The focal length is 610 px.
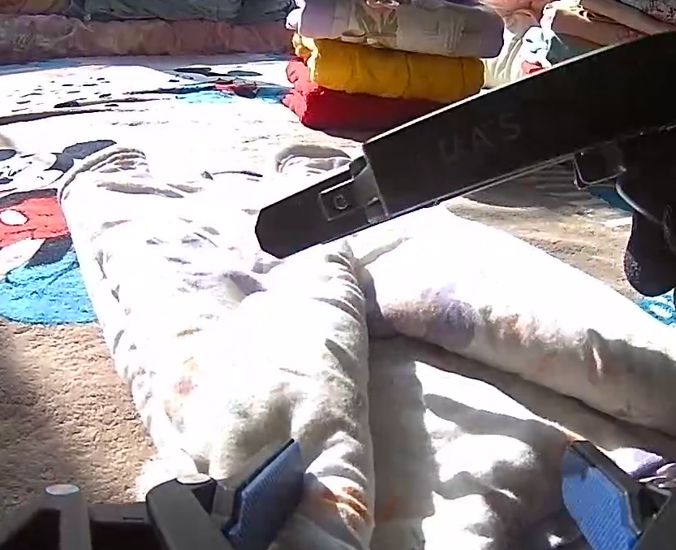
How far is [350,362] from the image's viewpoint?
7.29 inches

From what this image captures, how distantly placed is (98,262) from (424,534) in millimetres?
168

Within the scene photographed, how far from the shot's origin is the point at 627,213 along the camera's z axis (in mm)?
487

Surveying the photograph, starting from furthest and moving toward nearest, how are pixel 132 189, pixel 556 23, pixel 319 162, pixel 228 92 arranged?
1. pixel 228 92
2. pixel 556 23
3. pixel 319 162
4. pixel 132 189

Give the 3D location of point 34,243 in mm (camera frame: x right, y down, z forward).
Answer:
(-180, -21, 326)

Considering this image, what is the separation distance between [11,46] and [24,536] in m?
1.30

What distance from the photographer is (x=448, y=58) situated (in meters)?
0.60

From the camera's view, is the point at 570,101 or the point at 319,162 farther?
the point at 319,162

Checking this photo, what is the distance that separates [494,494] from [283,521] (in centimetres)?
7.5

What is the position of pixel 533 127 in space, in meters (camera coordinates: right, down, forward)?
(0.039, -0.031, 0.117)

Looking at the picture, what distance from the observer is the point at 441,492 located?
167 millimetres

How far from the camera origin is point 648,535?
73 millimetres

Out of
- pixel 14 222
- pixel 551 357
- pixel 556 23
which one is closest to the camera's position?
pixel 551 357

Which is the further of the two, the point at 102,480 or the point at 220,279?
the point at 220,279

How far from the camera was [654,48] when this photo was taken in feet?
0.34

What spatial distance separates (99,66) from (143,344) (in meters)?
1.02

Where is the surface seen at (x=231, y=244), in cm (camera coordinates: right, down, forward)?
(-4.4, -1.3, 24.8)

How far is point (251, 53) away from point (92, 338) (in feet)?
3.88

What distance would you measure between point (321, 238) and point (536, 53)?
1.956 ft

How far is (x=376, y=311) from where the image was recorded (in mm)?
235

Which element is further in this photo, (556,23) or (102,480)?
(556,23)

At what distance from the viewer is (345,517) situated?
0.432ft

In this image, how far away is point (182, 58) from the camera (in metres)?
1.16
